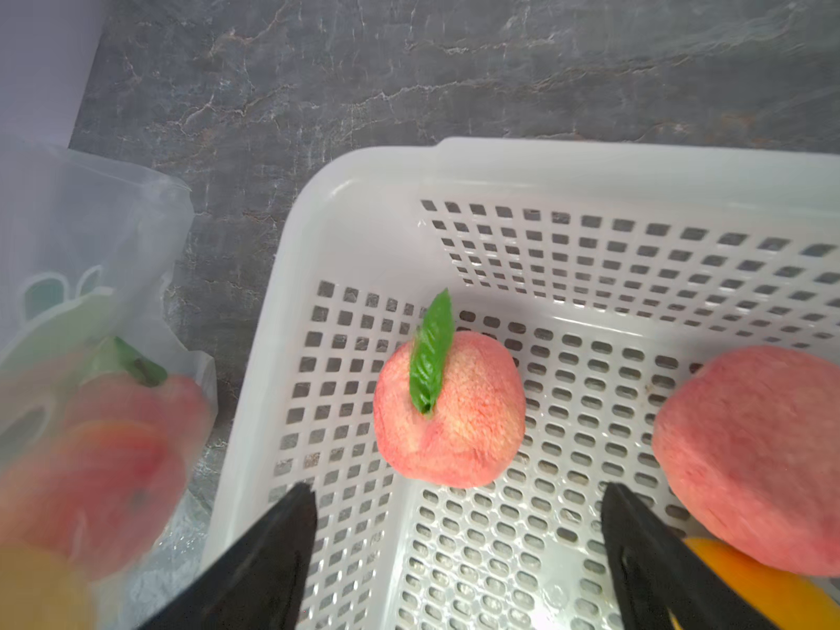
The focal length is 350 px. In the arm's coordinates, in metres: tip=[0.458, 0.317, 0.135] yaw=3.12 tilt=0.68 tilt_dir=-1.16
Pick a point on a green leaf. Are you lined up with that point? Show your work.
Green leaf: pixel (431, 355)
Where the gripper would land, going straight down: (498, 458)
Gap right in the picture ≈ -0.027 m
Gap up in the picture ≈ 0.039 m
Picture right, in the arm's axes = (cos(yaw), sin(yaw)) = (cos(3.12), sin(3.12)) = (-1.000, 0.022)
Picture up, in the arm's axes = (-sin(yaw), cos(yaw)) = (-0.022, -1.000)
Move = gap right · picture right + gap up · picture up = -0.027 · (-1.000, 0.022) + 0.039 · (-0.022, -1.000) = (0.026, -0.040) m
Target = tip + move = (0.458, 0.317) + (0.026, -0.040) = (0.484, 0.277) m
Distance to move = √(0.026² + (-0.040)²) = 0.048 m
Lined up (within 0.02 m)? 0.048 ≥ 0.02, so no
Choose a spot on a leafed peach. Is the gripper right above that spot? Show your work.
Leafed peach: pixel (457, 419)
Where the gripper would land, going straight down: (498, 458)
Gap right in the picture ≈ -0.015 m
Gap up in the picture ≈ 0.015 m
Picture right, in the arm's axes = (cos(yaw), sin(yaw)) = (cos(3.12), sin(3.12)) = (-1.000, 0.022)
Picture up, in the arm's axes = (-sin(yaw), cos(yaw)) = (-0.022, -1.000)
Move = gap right · picture right + gap up · picture up = -0.015 · (-1.000, 0.022) + 0.015 · (-0.022, -1.000) = (0.015, -0.015) m
Target = tip + move = (0.458, 0.317) + (0.015, -0.015) = (0.473, 0.302) m
Distance to move = √(0.015² + (-0.015)²) = 0.021 m
Lined up (within 0.02 m)? 0.021 ≥ 0.02, so no
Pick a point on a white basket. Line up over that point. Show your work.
White basket: pixel (549, 157)
Where the gripper would land, going straight down: (498, 458)
Gap right in the picture ≈ 0.026 m
Gap up in the picture ≈ 0.096 m
Picture right, in the arm's axes = (cos(yaw), sin(yaw)) = (cos(3.12), sin(3.12)) = (-1.000, 0.022)
Picture up, in the arm's axes = (-sin(yaw), cos(yaw)) = (-0.022, -1.000)
Move = gap right · picture right + gap up · picture up = 0.026 · (-1.000, 0.022) + 0.096 · (-0.022, -1.000) = (-0.028, -0.095) m
Target = tip + move = (0.458, 0.317) + (-0.028, -0.095) = (0.430, 0.222) m
Distance to move = √((-0.028)² + (-0.095)²) = 0.099 m
Lined up before moving (within 0.02 m)? 0.099 ≥ 0.02, so no
